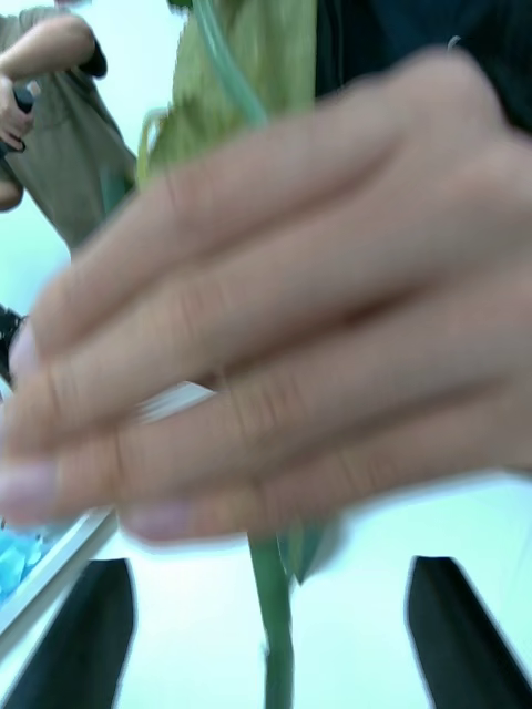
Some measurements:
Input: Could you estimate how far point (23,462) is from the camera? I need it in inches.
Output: Depth: 3 inches.
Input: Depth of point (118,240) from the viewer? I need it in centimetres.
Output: It's 8 centimetres away.
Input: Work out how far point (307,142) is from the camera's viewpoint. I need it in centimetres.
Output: 8 centimetres.
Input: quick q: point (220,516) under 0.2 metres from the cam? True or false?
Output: True
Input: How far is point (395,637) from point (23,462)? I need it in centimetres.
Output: They're about 35 centimetres apart.
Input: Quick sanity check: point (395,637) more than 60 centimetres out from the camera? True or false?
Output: False
